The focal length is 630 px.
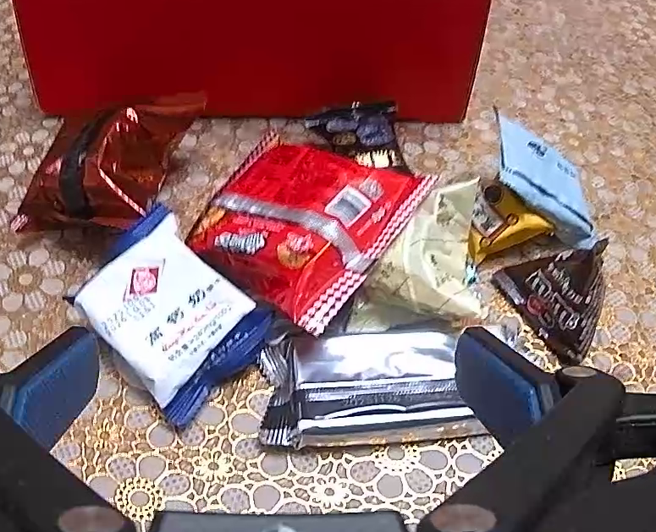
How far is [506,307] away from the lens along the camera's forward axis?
31.3cm

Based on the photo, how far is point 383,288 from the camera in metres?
0.28

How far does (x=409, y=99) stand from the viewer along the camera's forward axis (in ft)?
1.24

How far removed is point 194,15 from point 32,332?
0.619 feet

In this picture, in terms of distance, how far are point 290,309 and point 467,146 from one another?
190 millimetres

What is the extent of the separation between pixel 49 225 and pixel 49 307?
4.7 cm

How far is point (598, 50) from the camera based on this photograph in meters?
0.48

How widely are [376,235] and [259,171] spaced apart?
0.07 metres

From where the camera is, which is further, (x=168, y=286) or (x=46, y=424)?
(x=168, y=286)

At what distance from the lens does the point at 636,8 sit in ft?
1.77

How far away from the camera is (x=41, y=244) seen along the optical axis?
0.32m

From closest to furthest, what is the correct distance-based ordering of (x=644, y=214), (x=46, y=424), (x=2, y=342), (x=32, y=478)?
1. (x=32, y=478)
2. (x=46, y=424)
3. (x=2, y=342)
4. (x=644, y=214)

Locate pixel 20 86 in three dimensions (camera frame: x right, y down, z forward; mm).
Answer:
(-219, -124, 401)

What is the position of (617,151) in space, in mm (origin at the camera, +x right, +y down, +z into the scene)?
(199, -72, 395)

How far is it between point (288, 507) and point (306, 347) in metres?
0.07

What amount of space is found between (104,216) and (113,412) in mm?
95

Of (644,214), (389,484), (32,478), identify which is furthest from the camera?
(644,214)

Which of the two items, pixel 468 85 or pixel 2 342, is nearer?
pixel 2 342

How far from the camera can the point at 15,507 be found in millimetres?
63

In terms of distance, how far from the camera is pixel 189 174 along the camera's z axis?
1.170ft

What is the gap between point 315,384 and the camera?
0.26 metres

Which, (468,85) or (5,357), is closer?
(5,357)

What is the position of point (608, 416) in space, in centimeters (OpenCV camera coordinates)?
(4.3, 2.4, 8.8)
